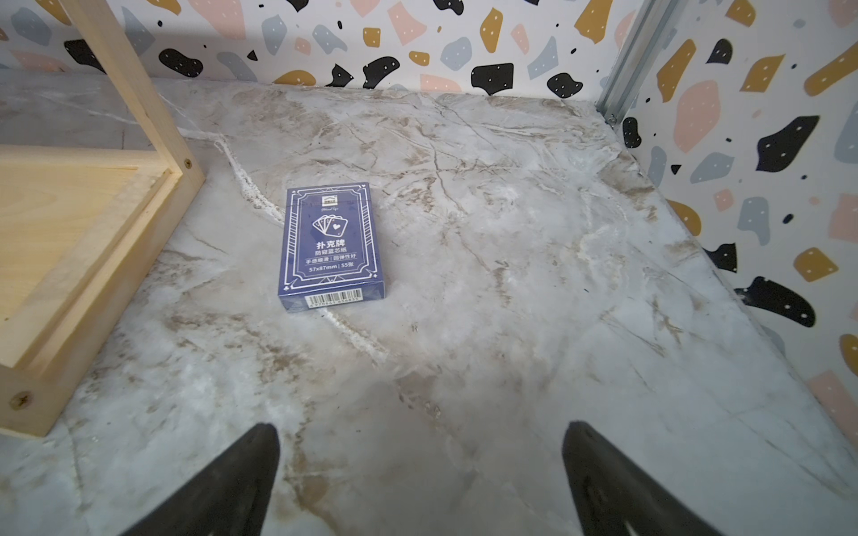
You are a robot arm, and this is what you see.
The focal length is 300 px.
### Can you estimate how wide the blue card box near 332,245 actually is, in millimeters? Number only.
56

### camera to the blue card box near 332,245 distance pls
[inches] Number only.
7.4

